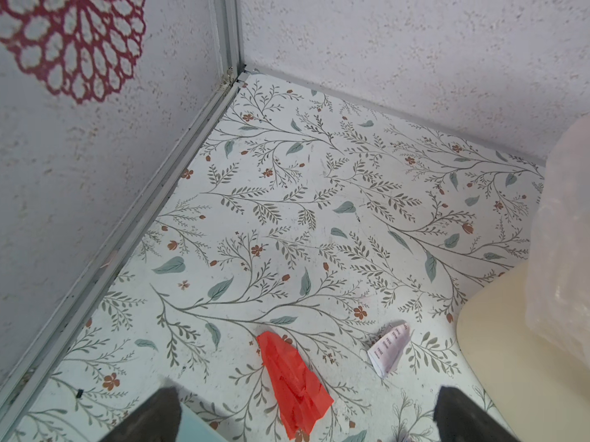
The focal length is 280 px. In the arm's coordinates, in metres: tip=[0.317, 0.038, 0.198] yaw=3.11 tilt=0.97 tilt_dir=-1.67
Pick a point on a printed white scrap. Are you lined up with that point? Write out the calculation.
Printed white scrap: at (387, 348)
Where the gripper would land if it went straight down: (285, 406)
Offset right in the picture ≈ 0.105 m
Offset up in the picture ≈ 0.050 m
Picture right, in the arm's axes = (cos(yaw), sin(yaw)) = (cos(3.11), sin(3.11)) = (-1.000, 0.032)
Picture up, in the arm's axes = (-sin(yaw), cos(yaw)) = (-0.032, -1.000)
Move = offset right × picture right + offset up × picture up = 0.105 × (-1.000, 0.032) + 0.050 × (-0.032, -1.000) = (-0.107, -0.047) m
Goal = tip + move = (0.317, 0.038) + (-0.107, -0.047) = (0.210, -0.009) m
Distance to move = √((-0.107)² + (-0.047)²) = 0.117 m
Lined up (within 0.02 m)? 0.117 ≥ 0.02, so no
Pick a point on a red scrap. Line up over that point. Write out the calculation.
Red scrap: at (293, 385)
Where the gripper would land if it went straight down: (285, 406)
Offset right in the picture ≈ 0.006 m
Offset up in the picture ≈ 0.017 m
Picture right, in the arm's axes = (cos(yaw), sin(yaw)) = (cos(3.11), sin(3.11)) = (-1.000, 0.032)
Picture up, in the arm's axes = (-sin(yaw), cos(yaw)) = (-0.032, -1.000)
Move = offset right × picture right + offset up × picture up = 0.006 × (-1.000, 0.032) + 0.017 × (-0.032, -1.000) = (-0.007, -0.017) m
Goal = tip + move = (0.317, 0.038) + (-0.007, -0.017) = (0.310, 0.021) m
Distance to move = √((-0.007)² + (-0.017)²) = 0.018 m
Lined up to begin with (within 0.02 m)? 0.018 < 0.02, so yes
